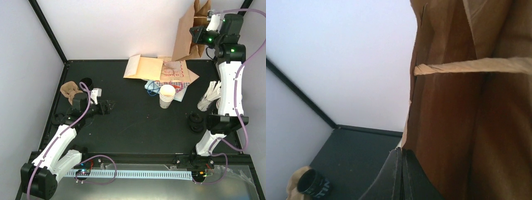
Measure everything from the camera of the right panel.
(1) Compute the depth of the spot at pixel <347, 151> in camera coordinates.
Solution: around 79.4 centimeters
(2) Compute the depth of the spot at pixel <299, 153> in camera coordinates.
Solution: around 85.7 centimeters
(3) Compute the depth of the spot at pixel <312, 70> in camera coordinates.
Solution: around 66.7 centimeters
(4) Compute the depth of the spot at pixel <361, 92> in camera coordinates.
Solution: around 64.3 centimeters
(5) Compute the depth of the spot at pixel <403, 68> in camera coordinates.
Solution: around 46.5 centimeters
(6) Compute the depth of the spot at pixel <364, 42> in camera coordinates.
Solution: around 44.9 centimeters
